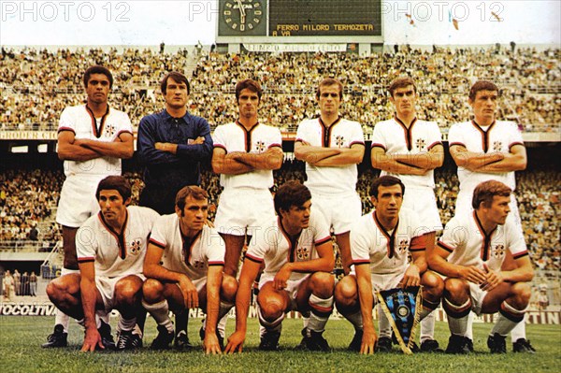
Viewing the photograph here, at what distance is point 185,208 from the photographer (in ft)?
14.6

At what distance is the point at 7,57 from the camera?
6.37 metres

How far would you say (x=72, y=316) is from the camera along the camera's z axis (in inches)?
182

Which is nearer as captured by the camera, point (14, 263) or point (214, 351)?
point (214, 351)

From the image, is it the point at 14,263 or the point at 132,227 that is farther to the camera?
the point at 14,263

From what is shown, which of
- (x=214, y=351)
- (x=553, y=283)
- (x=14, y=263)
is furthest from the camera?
(x=14, y=263)

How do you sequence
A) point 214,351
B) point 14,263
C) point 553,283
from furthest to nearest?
1. point 14,263
2. point 553,283
3. point 214,351

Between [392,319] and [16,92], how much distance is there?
5.81 m

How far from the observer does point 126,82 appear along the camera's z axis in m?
6.51

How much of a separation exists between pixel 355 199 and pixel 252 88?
53.4 inches

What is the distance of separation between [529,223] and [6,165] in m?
6.98

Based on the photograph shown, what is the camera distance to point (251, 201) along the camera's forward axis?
4.95m

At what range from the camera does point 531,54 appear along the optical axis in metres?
5.64

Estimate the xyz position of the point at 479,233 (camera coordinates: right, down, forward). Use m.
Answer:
(1.72, 0.40, 4.82)

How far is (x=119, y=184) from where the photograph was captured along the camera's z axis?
15.0 ft

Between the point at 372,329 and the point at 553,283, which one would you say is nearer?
the point at 372,329

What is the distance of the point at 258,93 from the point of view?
192 inches

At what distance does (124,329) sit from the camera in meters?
4.53

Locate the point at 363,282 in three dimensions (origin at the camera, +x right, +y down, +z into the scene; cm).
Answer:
(66, 77, 447)

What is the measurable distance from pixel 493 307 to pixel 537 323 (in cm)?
306

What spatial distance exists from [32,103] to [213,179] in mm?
3305

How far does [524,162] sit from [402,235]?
54.0 inches

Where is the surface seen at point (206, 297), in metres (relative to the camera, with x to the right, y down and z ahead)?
(-0.61, 0.91, 4.57)
